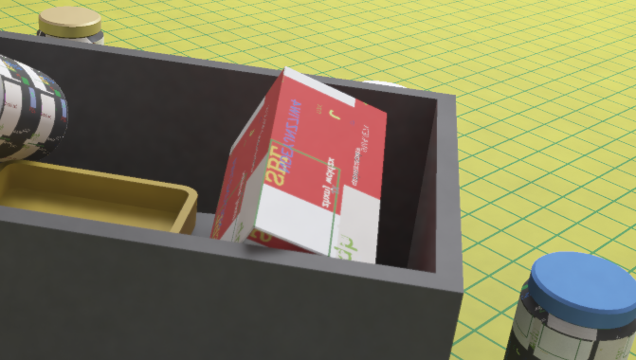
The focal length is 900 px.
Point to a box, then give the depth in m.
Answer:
[305,173], 0.479 m

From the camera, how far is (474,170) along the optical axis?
3.102ft

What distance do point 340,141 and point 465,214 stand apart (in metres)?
0.376

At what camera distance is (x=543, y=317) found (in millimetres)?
571

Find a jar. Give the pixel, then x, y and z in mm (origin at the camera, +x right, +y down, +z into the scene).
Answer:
[570,334], at (157, 96, 561)

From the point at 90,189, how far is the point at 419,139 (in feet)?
0.788

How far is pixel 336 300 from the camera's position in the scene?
440mm

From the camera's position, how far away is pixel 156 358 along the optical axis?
0.470 meters

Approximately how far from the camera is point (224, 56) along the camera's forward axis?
1.169 meters

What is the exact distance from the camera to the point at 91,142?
69.9 cm

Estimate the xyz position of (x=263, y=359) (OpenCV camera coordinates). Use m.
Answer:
(-0.028, 0.092, 0.462)

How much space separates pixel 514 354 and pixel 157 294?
0.870 ft

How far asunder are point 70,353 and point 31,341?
2.2 cm

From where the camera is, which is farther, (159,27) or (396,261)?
(159,27)

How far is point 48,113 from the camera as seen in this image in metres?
0.574

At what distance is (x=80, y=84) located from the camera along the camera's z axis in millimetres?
678

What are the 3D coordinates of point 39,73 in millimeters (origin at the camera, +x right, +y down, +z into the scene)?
(-183, -70, 591)
